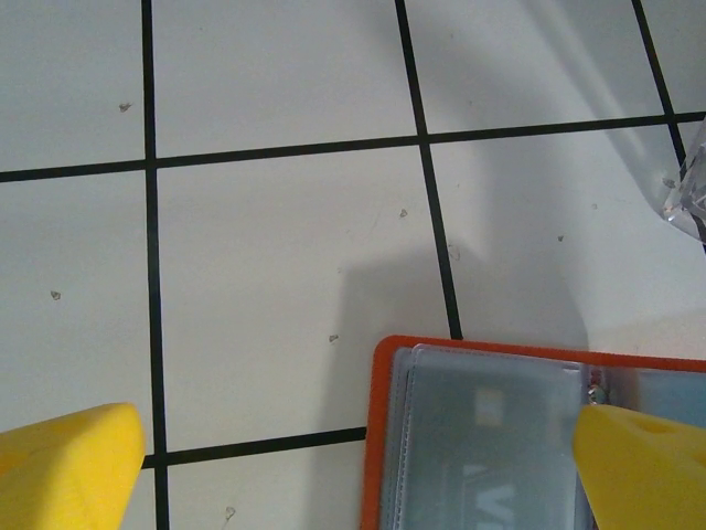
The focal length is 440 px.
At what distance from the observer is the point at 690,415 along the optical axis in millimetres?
129

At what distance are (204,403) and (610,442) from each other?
0.11 m

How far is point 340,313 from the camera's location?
148 millimetres

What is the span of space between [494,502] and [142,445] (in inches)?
3.94

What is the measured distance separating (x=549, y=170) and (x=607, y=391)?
80 millimetres

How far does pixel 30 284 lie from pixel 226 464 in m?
0.09

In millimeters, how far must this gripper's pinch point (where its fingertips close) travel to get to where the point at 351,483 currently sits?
55

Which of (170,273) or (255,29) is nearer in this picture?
(170,273)

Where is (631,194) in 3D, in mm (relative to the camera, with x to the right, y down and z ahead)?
(106, -27, 163)

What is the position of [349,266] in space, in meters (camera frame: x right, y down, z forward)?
(-0.001, 0.000, 0.152)

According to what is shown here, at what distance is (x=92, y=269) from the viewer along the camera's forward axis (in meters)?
0.15

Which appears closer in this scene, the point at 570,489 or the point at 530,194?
the point at 570,489

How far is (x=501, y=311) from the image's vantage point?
0.15 meters

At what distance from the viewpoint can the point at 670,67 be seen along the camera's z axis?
0.17 meters

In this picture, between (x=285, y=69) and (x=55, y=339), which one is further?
(x=285, y=69)

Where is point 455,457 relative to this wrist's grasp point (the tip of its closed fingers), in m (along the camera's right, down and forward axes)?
(0.030, 0.023, 0.037)

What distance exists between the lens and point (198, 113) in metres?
0.16

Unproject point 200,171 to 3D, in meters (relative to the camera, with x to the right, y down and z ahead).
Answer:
(-0.054, -0.034, 0.156)

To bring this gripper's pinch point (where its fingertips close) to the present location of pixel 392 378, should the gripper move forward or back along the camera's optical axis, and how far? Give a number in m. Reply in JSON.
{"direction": "forward", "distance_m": 0.046}

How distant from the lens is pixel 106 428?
81 mm

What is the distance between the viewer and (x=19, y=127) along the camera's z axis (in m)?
0.16

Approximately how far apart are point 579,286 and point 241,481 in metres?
0.13

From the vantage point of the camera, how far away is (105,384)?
0.458 ft

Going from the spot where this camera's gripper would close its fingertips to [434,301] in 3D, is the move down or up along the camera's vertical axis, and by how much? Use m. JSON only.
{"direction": "up", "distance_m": 0.022}

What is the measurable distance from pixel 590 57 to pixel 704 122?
51 millimetres
